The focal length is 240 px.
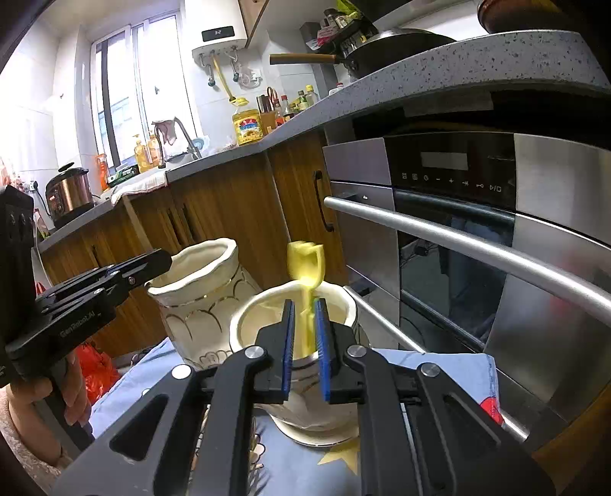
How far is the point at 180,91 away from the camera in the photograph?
1.131 metres

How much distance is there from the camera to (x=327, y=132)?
1.506ft

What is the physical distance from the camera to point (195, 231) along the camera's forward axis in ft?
2.798

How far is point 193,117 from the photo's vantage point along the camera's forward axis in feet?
3.851

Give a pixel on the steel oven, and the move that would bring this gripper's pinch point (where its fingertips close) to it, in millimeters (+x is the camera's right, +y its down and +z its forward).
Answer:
(477, 213), offset (187, -76, 71)

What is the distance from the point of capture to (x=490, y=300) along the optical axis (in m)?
0.211

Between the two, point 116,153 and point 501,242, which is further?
point 116,153

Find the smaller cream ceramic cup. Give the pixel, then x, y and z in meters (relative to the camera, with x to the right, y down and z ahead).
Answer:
(264, 315), at (-0.028, 0.047, 0.163)

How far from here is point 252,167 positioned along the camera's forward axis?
870 mm

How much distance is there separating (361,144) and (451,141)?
0.169 meters

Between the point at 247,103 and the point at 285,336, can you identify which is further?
the point at 247,103

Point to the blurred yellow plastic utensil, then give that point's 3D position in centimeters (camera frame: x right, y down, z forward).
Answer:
[305, 275], at (0.2, 1.8, 16.5)

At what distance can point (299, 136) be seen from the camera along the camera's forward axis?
540mm

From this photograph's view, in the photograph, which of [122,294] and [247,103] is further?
[247,103]

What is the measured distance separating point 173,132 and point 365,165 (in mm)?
1105

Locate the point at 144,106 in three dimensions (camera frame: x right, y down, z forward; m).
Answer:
(-1.056, -0.962, 1.082)

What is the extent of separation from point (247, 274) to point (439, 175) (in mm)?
237

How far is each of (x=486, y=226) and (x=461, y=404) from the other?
0.221 metres

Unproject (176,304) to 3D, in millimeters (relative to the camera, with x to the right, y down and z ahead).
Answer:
(-84, 36, 138)

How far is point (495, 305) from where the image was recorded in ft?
0.667
